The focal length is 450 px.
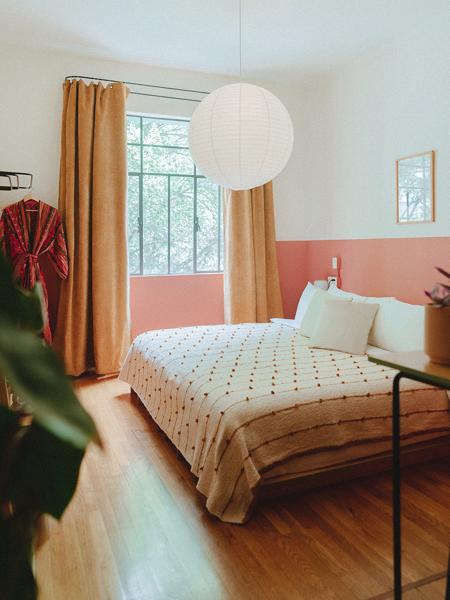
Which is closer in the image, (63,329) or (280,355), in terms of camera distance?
(280,355)

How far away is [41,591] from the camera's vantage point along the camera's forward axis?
5.01 ft

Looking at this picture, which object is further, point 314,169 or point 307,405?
point 314,169

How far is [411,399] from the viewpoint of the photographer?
2279 millimetres

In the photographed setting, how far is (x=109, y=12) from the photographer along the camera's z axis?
3326mm

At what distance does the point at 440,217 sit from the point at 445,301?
2.45 metres

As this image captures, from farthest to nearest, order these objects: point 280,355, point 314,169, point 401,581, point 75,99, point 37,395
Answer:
point 314,169, point 75,99, point 280,355, point 401,581, point 37,395

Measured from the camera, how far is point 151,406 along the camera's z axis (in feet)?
9.37

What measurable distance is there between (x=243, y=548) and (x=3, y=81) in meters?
4.06

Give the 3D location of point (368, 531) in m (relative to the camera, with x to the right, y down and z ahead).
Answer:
(0.59, 0.94, 1.84)

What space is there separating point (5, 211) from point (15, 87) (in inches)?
46.1

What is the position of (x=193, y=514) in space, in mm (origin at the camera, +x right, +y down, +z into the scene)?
(-139, 946, 1989)

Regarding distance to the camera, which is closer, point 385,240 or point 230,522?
point 230,522

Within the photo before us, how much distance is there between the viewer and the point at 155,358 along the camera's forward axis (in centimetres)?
297

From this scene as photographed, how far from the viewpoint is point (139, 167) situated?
4.61 meters

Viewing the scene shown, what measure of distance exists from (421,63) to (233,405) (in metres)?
3.03

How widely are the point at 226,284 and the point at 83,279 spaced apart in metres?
1.42

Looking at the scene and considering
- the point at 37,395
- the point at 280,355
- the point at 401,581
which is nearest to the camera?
the point at 37,395

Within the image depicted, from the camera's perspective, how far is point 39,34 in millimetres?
3664

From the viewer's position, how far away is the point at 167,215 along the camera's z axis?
4.76 m

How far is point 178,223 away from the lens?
15.8 feet

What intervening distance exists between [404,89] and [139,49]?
7.47 feet

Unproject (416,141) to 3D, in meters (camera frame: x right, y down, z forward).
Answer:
(1.48, -1.23, 3.49)
